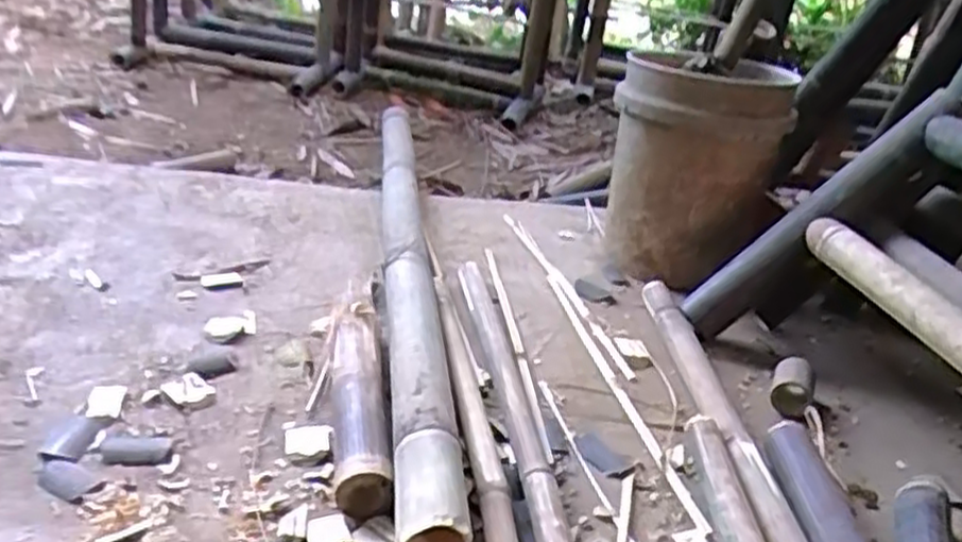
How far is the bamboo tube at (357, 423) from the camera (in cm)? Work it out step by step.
Edges: (356, 302), (363, 520)
Physical size ≈ 26.3 cm
Apparent size = sqrt((363 - 356)^2 + (520 - 302)^2) = 218 px
Focal length ≈ 820 px
Distance = focal length * physical size / apparent size = 820 * 26.3 / 218 = 98.9 cm
